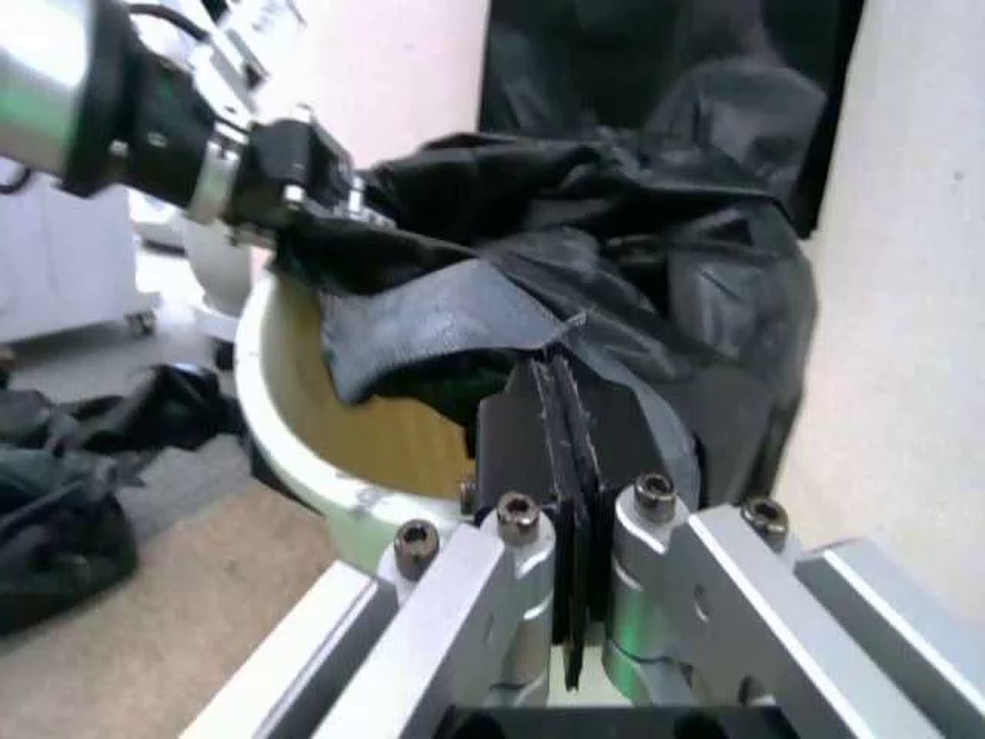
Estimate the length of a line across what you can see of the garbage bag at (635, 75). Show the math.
Actual size ≈ 28.0 cm
Endpoints: (487, 45), (837, 118)
Size in pixels = √((837 − 487)² + (118 − 45)²) = 358 px
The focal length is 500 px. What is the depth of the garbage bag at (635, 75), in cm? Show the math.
Depth = focal length × actual size ÷ size in pixels = 500 × 28.0 ÷ 358 = 39.1 cm
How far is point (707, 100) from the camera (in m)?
0.399
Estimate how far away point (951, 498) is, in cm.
38.7
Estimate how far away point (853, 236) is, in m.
0.389
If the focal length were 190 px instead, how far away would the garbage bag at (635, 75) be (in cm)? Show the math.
Depth = focal length × actual size ÷ size in pixels = 190 × 28.0 ÷ 358 = 14.9 cm
